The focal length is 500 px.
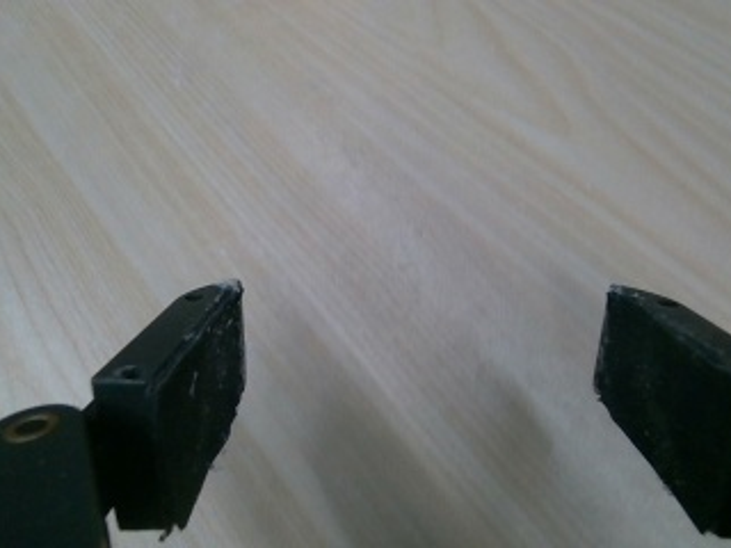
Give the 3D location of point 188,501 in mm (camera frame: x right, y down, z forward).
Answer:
(-26, 33, 72)

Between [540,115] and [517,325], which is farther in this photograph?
[540,115]

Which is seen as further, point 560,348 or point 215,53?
point 215,53

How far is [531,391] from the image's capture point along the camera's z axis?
0.413 feet

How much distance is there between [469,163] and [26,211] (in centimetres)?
13.5

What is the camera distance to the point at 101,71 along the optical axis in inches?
6.78

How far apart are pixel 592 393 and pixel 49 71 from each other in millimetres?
201

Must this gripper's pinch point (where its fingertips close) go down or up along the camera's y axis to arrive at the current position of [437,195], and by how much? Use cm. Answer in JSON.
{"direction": "up", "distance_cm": 3.0}

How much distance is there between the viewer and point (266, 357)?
131 mm

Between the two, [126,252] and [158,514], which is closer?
[158,514]

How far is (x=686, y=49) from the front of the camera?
0.172 meters

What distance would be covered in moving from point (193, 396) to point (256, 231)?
79mm

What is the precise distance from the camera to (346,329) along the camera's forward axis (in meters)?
0.133

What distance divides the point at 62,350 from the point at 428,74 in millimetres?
140

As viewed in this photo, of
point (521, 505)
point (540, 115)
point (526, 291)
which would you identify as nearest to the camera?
point (521, 505)

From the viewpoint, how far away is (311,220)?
0.481 feet

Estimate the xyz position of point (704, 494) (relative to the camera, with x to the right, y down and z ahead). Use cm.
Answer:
(4.7, 3.1, 6.8)

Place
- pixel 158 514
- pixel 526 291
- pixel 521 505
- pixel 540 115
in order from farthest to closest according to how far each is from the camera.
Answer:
pixel 540 115 > pixel 526 291 > pixel 521 505 > pixel 158 514

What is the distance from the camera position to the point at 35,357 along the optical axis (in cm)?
13.2

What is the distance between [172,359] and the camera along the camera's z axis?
6.8 cm

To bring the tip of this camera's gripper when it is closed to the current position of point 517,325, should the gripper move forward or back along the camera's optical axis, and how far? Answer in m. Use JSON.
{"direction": "forward", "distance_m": 0.020}

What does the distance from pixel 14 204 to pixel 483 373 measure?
14.6 centimetres

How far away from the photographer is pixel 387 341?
13.1 cm

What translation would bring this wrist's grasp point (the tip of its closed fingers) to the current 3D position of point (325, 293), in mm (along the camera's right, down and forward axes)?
(-21, -1, 25)

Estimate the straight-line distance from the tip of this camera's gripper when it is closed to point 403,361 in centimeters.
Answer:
2.4

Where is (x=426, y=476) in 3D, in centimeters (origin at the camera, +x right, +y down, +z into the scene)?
(1.5, 4.8, 11.8)

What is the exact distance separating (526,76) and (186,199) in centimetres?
11.9
